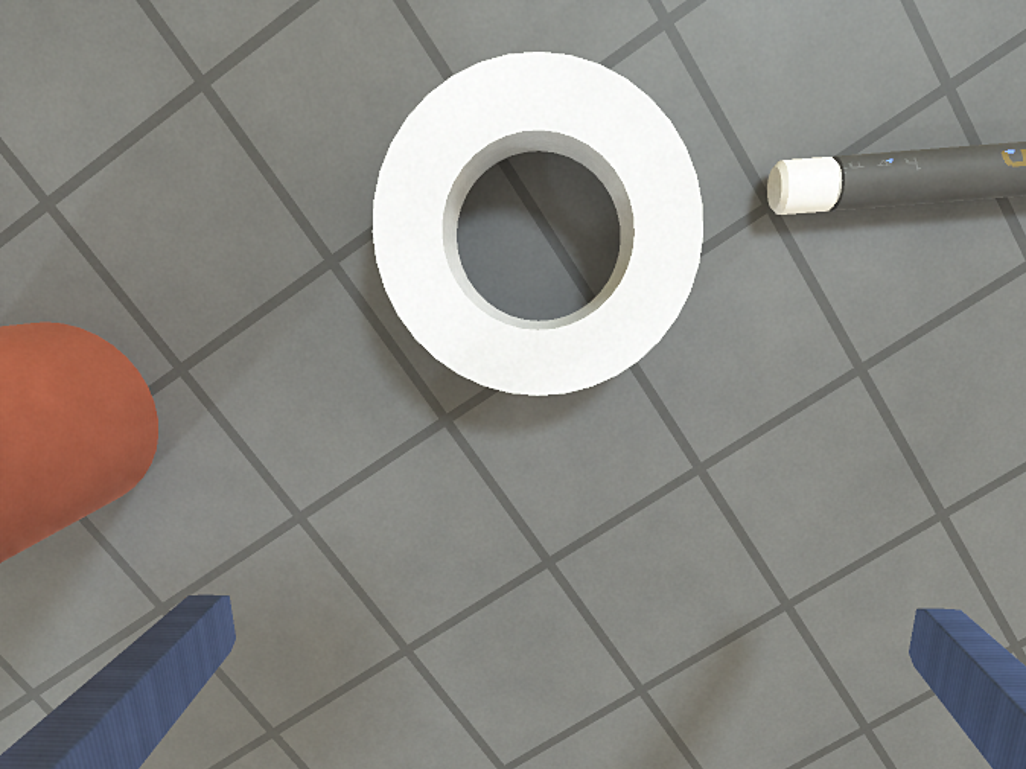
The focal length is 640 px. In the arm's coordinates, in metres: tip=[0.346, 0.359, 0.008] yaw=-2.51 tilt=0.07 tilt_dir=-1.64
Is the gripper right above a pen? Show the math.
Pen: at (932, 175)
Going straight down, the gripper lands at: (559, 527)
Gap right in the picture: about 0.066 m
Gap up in the picture: about 0.071 m
Picture right, in the arm's axes = (cos(yaw), sin(yaw)) = (cos(-2.51), sin(-2.51)) = (-0.807, -0.590)
Picture up, in the arm's axes = (-sin(yaw), cos(yaw)) = (0.590, -0.807)
Move = gap right * picture right + gap up * picture up = 0.066 * (-0.807, -0.590) + 0.071 * (0.590, -0.807) = (-0.011, -0.096) m
New position = tip + move = (0.346, 0.359) + (-0.011, -0.096) = (0.335, 0.263) m
Distance to move = sqrt((-0.011)^2 + (-0.096)^2) = 0.097 m
Lined up (within 0.02 m)? 0.097 >= 0.02, so no
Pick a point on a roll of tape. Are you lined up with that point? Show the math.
Roll of tape: at (498, 130)
Going straight down, the gripper lands at: (559, 527)
Gap right in the picture: about -0.011 m
Gap up in the picture: about 0.077 m
Picture right, in the arm's axes = (cos(yaw), sin(yaw)) = (cos(-2.51), sin(-2.51)) = (-0.807, -0.590)
Picture up, in the arm's axes = (-sin(yaw), cos(yaw)) = (0.590, -0.807)
Move = gap right * picture right + gap up * picture up = -0.011 * (-0.807, -0.590) + 0.077 * (0.590, -0.807) = (0.054, -0.056) m
New position = tip + move = (0.346, 0.359) + (0.054, -0.056) = (0.400, 0.303) m
Distance to move = sqrt(0.054^2 + (-0.056)^2) = 0.078 m
Lined up (within 0.02 m)? 0.078 >= 0.02, so no
